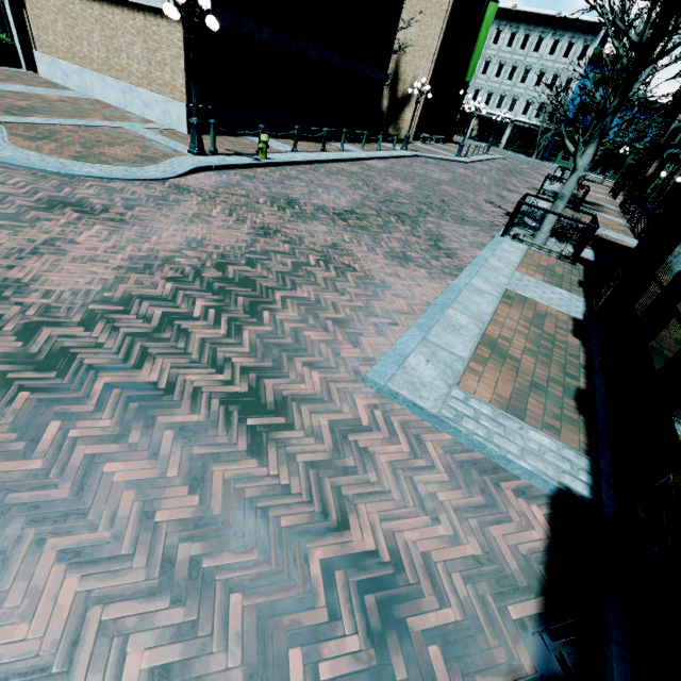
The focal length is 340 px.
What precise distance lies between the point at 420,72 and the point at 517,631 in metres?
32.3

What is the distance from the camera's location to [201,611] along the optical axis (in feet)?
6.70

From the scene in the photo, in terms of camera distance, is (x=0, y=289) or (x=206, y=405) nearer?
(x=206, y=405)

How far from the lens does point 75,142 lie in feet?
27.9

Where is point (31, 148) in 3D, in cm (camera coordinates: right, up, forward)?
(-701, 436, 772)

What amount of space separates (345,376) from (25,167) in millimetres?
7932

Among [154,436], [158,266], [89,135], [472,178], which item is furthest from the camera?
[472,178]

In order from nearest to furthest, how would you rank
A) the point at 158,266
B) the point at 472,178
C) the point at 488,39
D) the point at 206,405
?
the point at 206,405, the point at 158,266, the point at 472,178, the point at 488,39

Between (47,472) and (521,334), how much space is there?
5913 millimetres

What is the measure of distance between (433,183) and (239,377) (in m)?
14.6

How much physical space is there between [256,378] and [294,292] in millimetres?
1947

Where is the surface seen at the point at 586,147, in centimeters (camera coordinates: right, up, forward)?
(631, 495, 872)

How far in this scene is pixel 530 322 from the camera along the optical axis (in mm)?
5828

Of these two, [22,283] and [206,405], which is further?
[22,283]

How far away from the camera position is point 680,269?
416cm

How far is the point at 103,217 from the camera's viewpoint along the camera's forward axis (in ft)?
19.1

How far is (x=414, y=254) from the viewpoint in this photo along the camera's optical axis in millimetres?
7559

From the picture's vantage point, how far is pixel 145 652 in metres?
1.86

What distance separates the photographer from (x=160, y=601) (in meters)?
2.04

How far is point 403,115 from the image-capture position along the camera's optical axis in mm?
27266

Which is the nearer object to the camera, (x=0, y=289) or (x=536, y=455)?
(x=536, y=455)

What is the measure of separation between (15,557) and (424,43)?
108 ft

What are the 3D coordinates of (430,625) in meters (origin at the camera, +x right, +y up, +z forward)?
(0.59, -1.86, 2.23)
